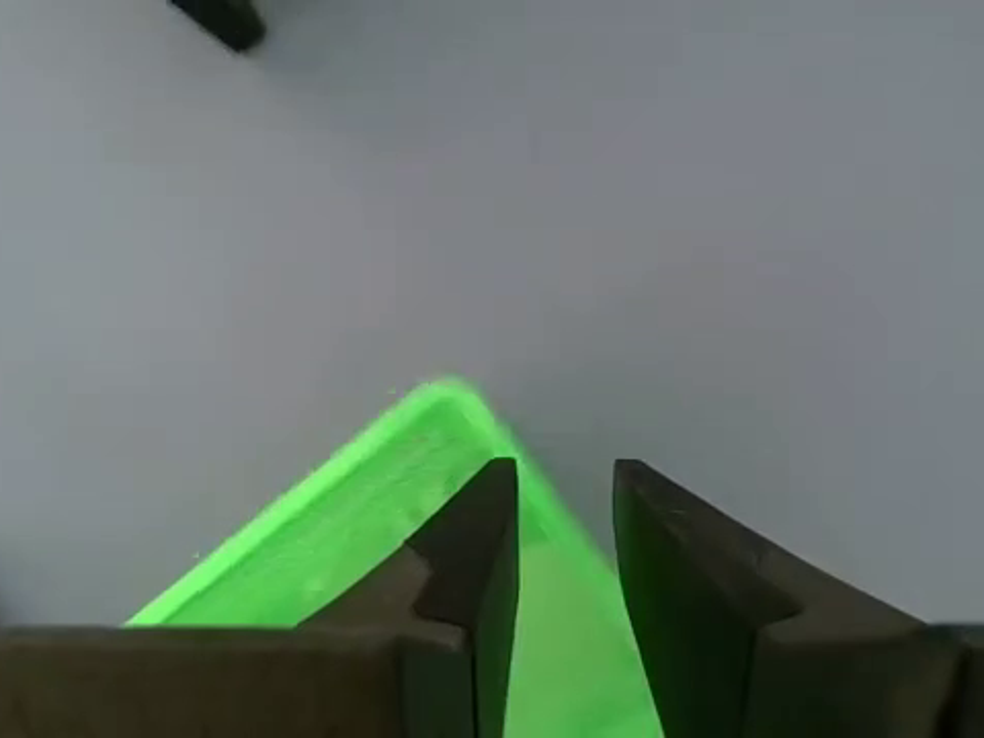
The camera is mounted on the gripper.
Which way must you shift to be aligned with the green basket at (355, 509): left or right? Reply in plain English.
Should be left.
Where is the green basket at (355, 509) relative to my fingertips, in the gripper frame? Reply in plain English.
Go 55 mm left, 54 mm down and 82 mm forward.
